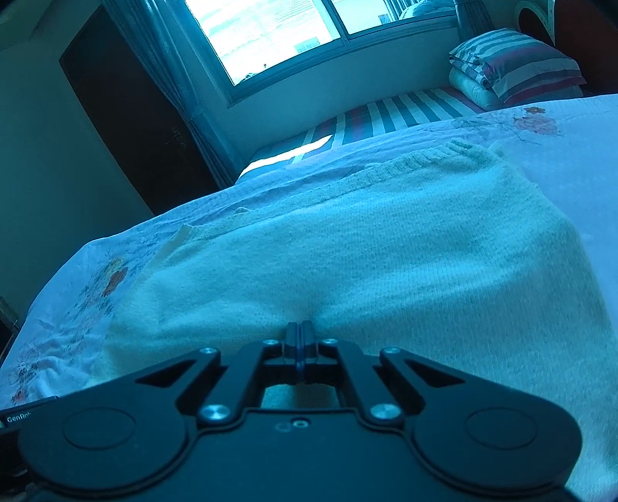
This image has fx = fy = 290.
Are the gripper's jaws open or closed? Closed
Give the depth of the sweater at (348, 247) relative to the camera. Give it in meters. Roughly is fine. 0.2
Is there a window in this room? Yes, there is.
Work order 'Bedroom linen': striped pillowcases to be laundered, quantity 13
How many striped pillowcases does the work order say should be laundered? The work order says 13 striped pillowcases should be laundered.
Let me know the depth of point (101, 286). Give it in meters. Roughly is fine. 0.4
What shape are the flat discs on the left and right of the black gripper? Round
